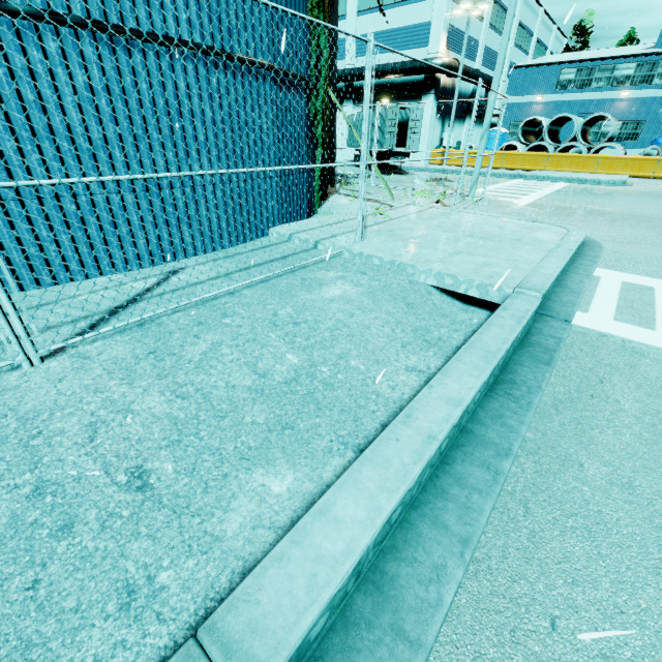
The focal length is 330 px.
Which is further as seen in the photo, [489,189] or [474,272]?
[489,189]

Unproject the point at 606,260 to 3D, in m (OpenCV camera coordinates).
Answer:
(5.39, -1.39, 6.48)

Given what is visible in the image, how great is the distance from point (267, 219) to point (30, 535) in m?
6.24

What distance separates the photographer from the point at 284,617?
1326 millimetres

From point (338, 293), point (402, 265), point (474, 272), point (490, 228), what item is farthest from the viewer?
point (490, 228)

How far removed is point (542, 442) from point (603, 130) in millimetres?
37325

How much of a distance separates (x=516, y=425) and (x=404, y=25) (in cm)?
3409

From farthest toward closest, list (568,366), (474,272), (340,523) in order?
(474,272) → (568,366) → (340,523)

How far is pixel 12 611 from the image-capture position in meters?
1.60

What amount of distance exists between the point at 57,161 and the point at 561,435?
616cm

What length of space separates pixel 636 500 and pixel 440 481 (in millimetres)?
1251

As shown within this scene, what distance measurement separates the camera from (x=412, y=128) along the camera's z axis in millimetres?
19406

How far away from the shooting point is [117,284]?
4664 millimetres

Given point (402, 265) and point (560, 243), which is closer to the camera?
point (402, 265)

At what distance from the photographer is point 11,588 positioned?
1659mm

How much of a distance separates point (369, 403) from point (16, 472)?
101 inches

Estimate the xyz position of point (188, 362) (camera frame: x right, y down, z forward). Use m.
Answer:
(-1.33, 0.30, 3.10)

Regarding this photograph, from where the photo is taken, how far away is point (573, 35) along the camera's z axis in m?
44.7

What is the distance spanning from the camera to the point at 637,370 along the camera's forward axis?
3.31m

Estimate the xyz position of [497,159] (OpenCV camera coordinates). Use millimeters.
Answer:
(12876, -13277, 25672)

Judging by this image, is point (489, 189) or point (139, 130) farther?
point (489, 189)

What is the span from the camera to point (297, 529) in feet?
5.33

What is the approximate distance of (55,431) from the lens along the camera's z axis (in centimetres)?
235
